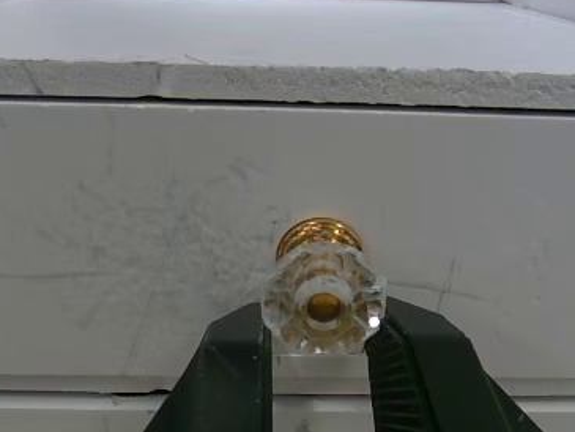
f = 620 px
Depth estimate for the surface at <285, 235>, please. [inches]
=> 3.8
Tell me the distance from the viewpoint to the surface at <200, 197>. [inches]
=> 3.6
Tell me the distance between the camera and the surface at <21, 114>. [inches]
=> 3.4
Estimate depth: the surface at <41, 287>. [inches]
=> 3.7
From the camera's viewpoint, is the surface at <389, 390> closer in than the surface at <523, 330>? Yes or no?
=> yes
